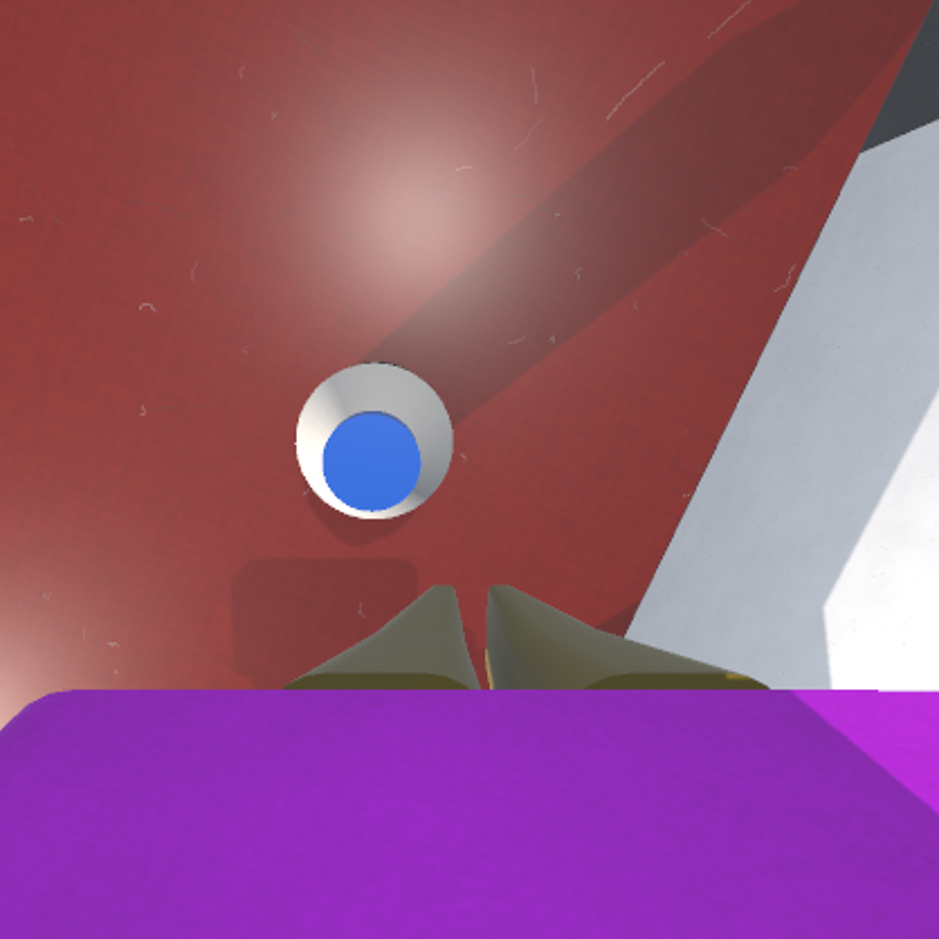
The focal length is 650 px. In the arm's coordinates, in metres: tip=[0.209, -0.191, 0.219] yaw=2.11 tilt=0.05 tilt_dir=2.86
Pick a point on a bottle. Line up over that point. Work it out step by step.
Bottle: at (374, 441)
Where the gripper would land: (427, 487)
Gap right in the picture ≈ -0.019 m
Gap up in the picture ≈ 0.022 m
Picture right, in the arm's axes = (cos(yaw), sin(yaw)) = (cos(2.11), sin(2.11)) = (-0.513, 0.858)
Picture up, in the arm's axes = (-sin(yaw), cos(yaw)) = (-0.858, -0.513)
Move = gap right * picture right + gap up * picture up = -0.019 * (-0.513, 0.858) + 0.022 * (-0.858, -0.513) = (-0.009, -0.028) m
New position = tip + move = (0.209, -0.191) + (-0.009, -0.028) = (0.200, -0.219) m
Distance to move = sqrt((-0.009)^2 + (-0.028)^2) = 0.029 m
Lined up before the move (within 0.02 m)? 0.029 >= 0.02, so no
